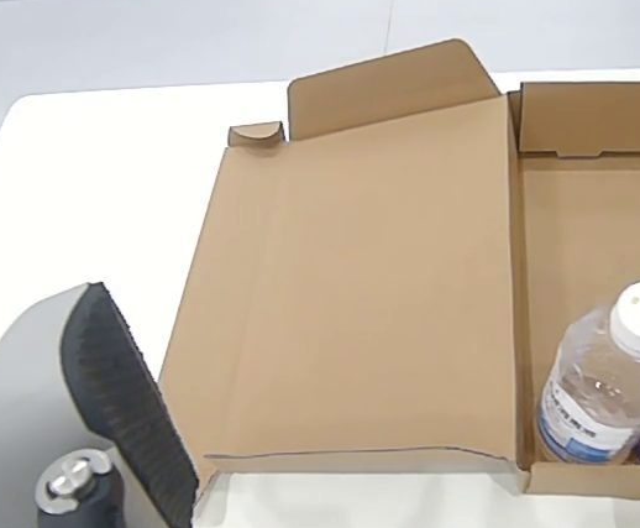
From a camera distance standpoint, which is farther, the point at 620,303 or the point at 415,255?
the point at 415,255

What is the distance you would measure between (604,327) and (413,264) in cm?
18.4

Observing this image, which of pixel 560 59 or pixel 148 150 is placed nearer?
pixel 148 150

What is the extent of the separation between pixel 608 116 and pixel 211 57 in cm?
175.0

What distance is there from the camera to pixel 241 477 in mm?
432

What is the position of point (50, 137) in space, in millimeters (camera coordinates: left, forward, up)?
(273, 671, 128)

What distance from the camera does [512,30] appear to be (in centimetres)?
183.4

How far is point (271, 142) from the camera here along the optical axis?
1.898 ft

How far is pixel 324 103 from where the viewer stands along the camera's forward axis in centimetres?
54.3

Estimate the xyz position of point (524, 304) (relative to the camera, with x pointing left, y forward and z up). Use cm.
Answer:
(-15.4, 43.4, -3.0)

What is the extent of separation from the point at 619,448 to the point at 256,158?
16.03 inches

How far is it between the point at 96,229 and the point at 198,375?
0.201 meters

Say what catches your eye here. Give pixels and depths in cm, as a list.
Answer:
- bottle (610, 378): 26.7 cm

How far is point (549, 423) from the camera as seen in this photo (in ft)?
1.104

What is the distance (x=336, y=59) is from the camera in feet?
6.285

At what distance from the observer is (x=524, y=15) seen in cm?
186.0

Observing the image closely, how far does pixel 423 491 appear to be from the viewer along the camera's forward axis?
0.394 metres
